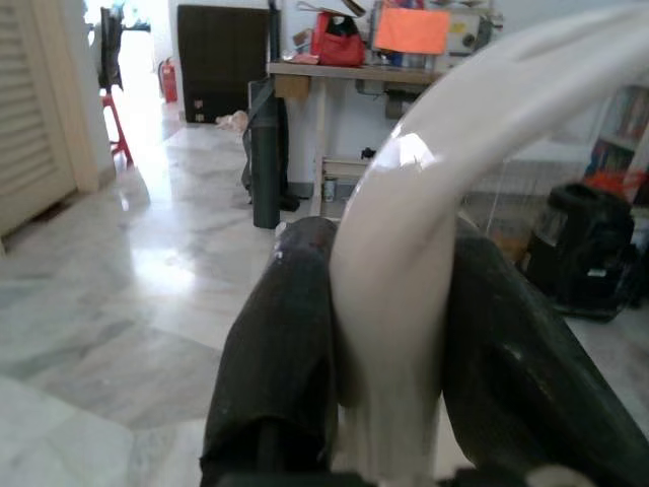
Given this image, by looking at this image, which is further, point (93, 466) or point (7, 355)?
point (7, 355)

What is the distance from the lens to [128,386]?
101.2 centimetres

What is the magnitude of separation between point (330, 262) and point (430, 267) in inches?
0.66

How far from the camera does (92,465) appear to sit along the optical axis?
0.844 m

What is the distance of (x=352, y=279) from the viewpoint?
0.064 metres

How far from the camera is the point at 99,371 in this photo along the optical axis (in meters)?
1.050

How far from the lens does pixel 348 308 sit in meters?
0.066

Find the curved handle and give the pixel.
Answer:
(406, 233)

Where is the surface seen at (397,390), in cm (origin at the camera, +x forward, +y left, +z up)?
(7.2, -1.2, -2.7)

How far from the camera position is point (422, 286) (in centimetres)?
6.3

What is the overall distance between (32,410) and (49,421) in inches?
2.32

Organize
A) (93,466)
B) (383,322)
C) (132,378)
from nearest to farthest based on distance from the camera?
(383,322) → (93,466) → (132,378)

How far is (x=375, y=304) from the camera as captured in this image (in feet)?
0.210

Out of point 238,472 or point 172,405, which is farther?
point 172,405

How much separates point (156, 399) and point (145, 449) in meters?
0.128

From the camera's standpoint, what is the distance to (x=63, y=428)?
90.7cm

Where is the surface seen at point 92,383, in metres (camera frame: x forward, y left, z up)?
(1.016, 0.580, -0.364)
